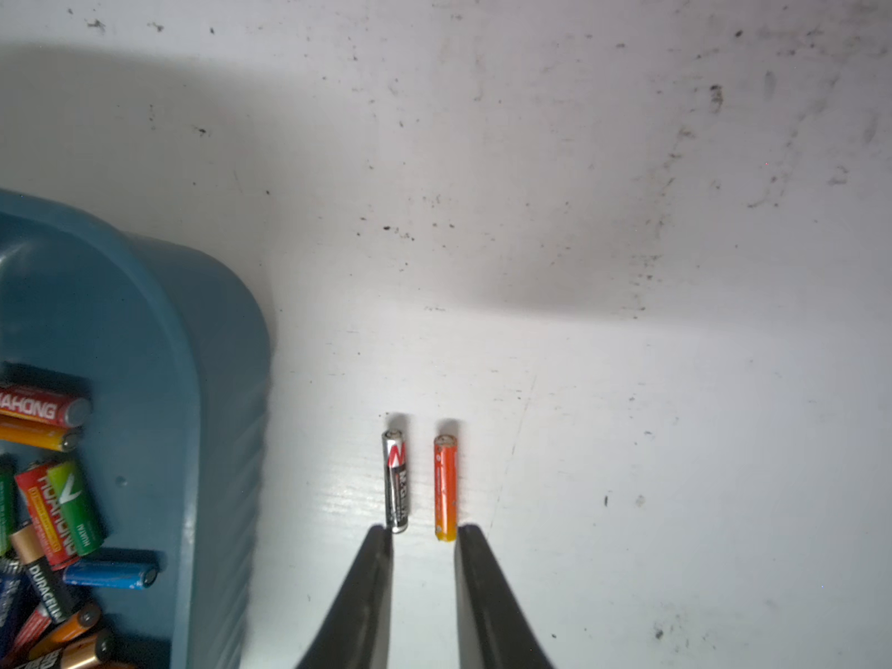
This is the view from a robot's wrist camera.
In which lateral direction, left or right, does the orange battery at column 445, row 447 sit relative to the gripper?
Pretty sure it's right.

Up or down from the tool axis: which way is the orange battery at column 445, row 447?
You'd move down.

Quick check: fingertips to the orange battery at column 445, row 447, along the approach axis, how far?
About 5.8 cm, forward only.

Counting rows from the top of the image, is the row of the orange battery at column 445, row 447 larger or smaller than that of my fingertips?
The row number is smaller for the orange battery at column 445, row 447.

